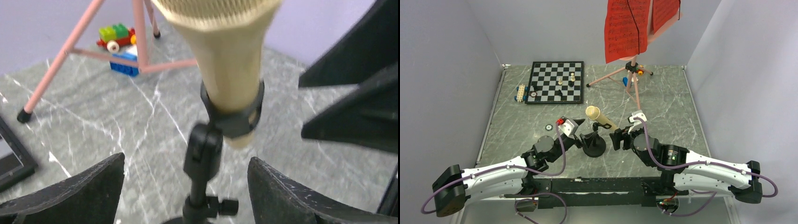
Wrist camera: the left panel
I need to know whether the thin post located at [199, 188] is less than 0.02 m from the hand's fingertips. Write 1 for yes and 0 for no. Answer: 0
